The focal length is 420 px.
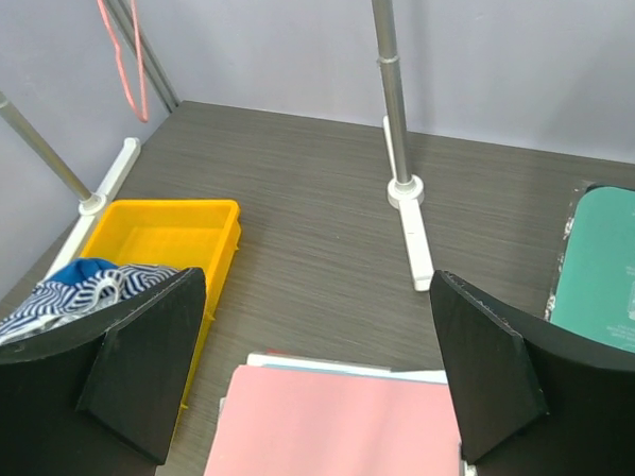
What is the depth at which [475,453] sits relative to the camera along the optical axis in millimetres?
108

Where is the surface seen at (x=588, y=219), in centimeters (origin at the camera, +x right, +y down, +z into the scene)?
(32.5, -2.2, 48.9)

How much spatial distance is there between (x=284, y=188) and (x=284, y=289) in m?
0.21

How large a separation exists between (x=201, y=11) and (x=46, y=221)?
0.49 metres

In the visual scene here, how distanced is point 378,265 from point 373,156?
0.770 ft

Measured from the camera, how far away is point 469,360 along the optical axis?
11.2 cm

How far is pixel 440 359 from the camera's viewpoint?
52.5 centimetres

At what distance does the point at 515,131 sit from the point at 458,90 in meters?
0.12

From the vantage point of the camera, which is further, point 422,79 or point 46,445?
point 422,79

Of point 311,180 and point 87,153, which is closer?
point 311,180

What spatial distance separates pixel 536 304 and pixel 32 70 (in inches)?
34.61

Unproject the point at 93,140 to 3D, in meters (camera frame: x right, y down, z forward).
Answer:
(-0.455, -0.198, 0.844)

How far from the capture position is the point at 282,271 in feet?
2.13

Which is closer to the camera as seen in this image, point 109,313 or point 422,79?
point 109,313

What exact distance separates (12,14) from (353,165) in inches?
23.89

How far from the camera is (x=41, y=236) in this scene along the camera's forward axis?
31.12 inches

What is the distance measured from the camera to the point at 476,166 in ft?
2.30

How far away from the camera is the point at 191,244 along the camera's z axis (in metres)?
0.71

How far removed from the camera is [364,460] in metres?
0.46

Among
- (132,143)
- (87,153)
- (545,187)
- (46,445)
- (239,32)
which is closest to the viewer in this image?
(46,445)

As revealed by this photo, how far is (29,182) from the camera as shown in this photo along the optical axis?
747 mm

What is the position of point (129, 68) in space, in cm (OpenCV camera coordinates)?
(-40.1, -36.0, 87.7)

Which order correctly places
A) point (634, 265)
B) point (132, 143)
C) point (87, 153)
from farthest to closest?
point (132, 143), point (87, 153), point (634, 265)
